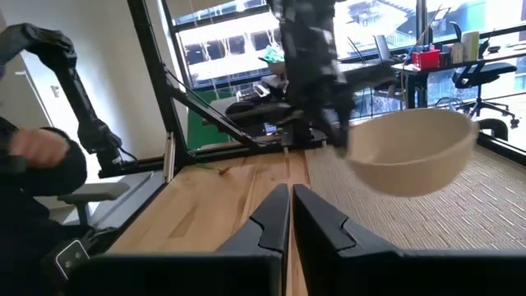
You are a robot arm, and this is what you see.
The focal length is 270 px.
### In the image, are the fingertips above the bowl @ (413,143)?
No

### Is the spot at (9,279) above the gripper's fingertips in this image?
No

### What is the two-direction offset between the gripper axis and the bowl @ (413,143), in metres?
Right by 0.189 metres, then down by 0.064 metres

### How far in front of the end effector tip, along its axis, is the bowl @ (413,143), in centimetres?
24.7 centimetres

